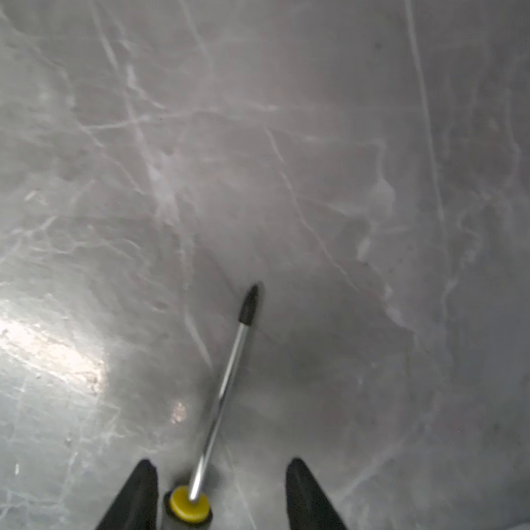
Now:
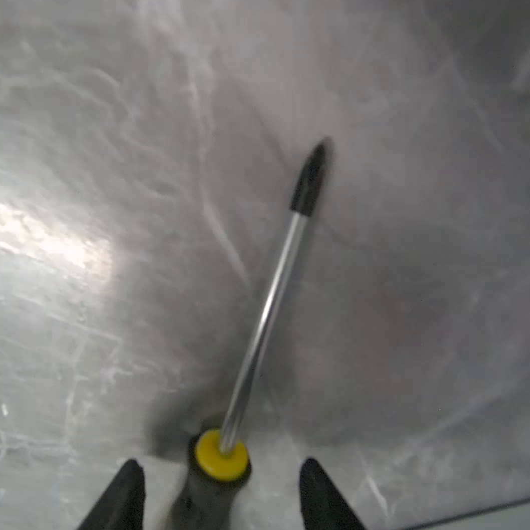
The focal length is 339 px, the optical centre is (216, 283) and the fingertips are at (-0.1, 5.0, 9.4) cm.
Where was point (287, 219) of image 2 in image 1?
[236, 327]
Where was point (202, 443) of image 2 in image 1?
[175, 495]
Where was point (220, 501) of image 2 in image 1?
out of view
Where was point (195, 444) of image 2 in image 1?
[169, 497]
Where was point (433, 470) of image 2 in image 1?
[356, 525]
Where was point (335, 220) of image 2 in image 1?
[266, 328]
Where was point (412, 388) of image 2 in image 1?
[329, 450]
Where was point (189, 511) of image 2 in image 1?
out of view
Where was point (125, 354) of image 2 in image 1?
[121, 421]
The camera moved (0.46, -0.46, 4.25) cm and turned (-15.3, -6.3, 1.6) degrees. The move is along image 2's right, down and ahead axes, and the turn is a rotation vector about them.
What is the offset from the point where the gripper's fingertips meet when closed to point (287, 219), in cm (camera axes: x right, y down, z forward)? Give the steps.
Same point in image 1: (236, 327)
Lens distortion: small, but non-square pixels can throw off triangulation
Depth by eye: about 7.5 cm
Right of the camera = (x - centre x) * depth / focal length = (287 - 216) * 7.5 / 339 = 1.6 cm
Down from the camera = (y - centre y) * depth / focal length = (219 - 283) * 7.5 / 339 = -1.4 cm
From the fingertips = (right, down, depth) - fingertips = (1.6, -1.4, 7.5) - (-0.1, 5.0, 9.4) = (1.7, -6.4, -1.9) cm
Between the fingers? no
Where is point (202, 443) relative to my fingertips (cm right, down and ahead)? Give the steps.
Same point in image 1: (175, 495)
Lens distortion: small
Corrected for the turn = (175, 495) rotated by (15.3, 6.3, -1.6) degrees = (219, 384)
Shift in y = 384 - 443 = -59 px
Pixels from centre = 384 - 283 = 101 px
Depth = (focal length * move down - pixels from centre * move ahead) / shift = (339 * (-0.46) - 101 * 4.25) / (-59) = (-155.94 - 429.25) / (-59) = -585.19 / (-59) = 9.9 cm
Right of the camera: about -0.4 cm
Down from the camera: about 4.4 cm
From the fingertips = (right, down, depth) - fingertips = (-0.4, 4.4, 9.9) - (-0.1, 5.0, 9.4) = (-0.3, -0.6, 0.5) cm
Between the fingers? maybe
